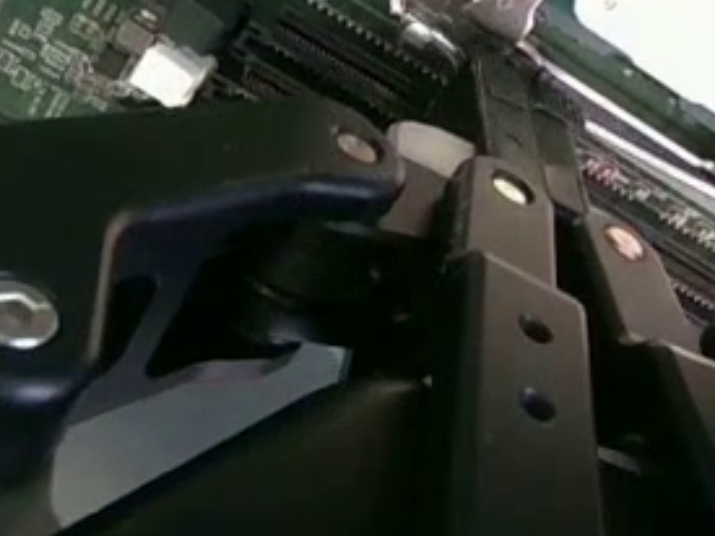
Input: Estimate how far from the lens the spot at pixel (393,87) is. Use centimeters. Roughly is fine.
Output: approx. 15 cm
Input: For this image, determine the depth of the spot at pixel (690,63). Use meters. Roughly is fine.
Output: approx. 0.14 m
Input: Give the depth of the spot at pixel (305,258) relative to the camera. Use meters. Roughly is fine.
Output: approx. 0.11 m
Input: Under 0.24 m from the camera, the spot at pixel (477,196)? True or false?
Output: true
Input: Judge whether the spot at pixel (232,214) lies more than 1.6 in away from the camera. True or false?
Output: true
